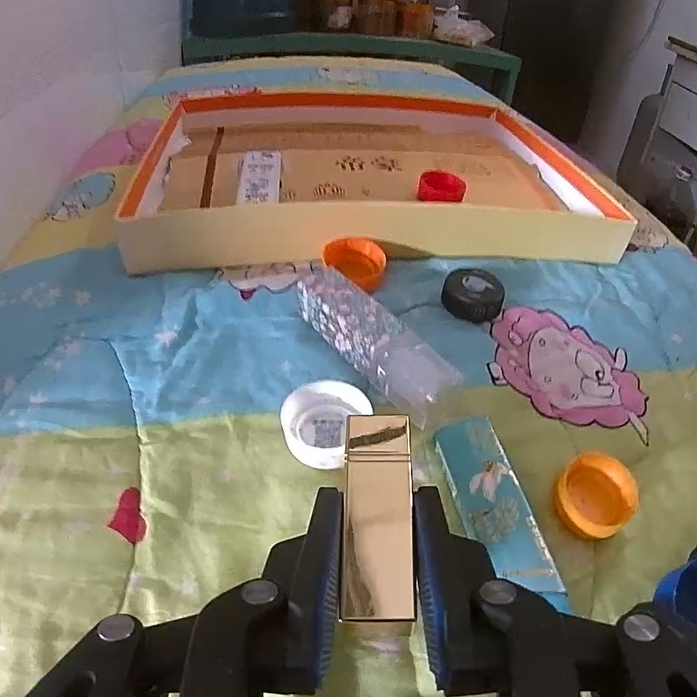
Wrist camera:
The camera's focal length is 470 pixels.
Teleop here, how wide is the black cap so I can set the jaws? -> 2.9 centimetres
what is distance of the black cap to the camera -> 21.1 centimetres
